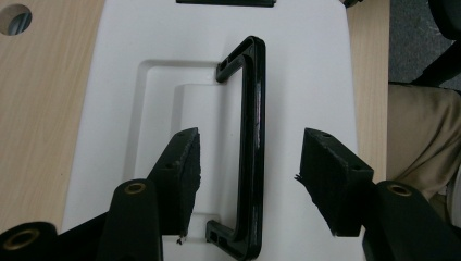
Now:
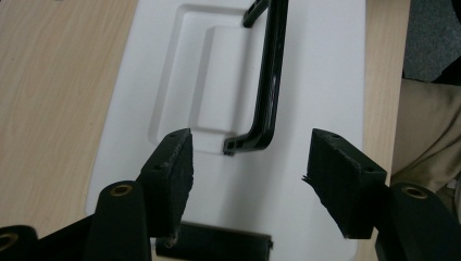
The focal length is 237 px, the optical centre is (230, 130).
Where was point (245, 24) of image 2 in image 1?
[218, 79]
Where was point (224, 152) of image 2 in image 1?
[208, 238]
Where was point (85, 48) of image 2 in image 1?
[47, 87]
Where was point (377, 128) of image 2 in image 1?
[369, 150]
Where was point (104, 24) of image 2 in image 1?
[67, 58]
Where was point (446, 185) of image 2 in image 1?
[437, 192]
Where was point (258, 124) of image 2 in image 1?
[243, 230]
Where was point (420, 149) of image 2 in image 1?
[410, 158]
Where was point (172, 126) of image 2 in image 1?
hidden
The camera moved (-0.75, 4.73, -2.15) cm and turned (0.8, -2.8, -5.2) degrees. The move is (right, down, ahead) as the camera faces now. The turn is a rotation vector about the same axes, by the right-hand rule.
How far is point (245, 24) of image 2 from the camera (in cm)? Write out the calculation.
Same point in image 1: (218, 79)
Lens distortion: small
With the camera's turn undone = (218, 79) rotated by (-0.8, 2.8, 5.2) degrees = (234, 82)
Parallax in y = 82 − 24 = 58 px
Pixels from centre = 82 − 130 = -48 px
Depth = (focal length × move down − pixels from centre × move ahead) / parallax = (237 × 4.73 − (-48) × (-2.15)) / 58 = (1121.01 − 103.2) / 58 = 1017.81 / 58 = 17.5 cm
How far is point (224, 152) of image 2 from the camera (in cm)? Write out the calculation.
Same point in image 1: (208, 238)
Lens distortion: small
With the camera's turn undone = (208, 238) rotated by (-0.8, 2.8, 5.2) degrees = (210, 240)
Parallax in y = 240 − 152 = 88 px
Pixels from centre = 240 − 130 = 110 px
Depth = (focal length × move down − pixels from centre × move ahead) / parallax = (237 × 4.73 − 110 × (-2.15)) / 88 = (1121.01 − (-236.5)) / 88 = 1357.51 / 88 = 15.4 cm
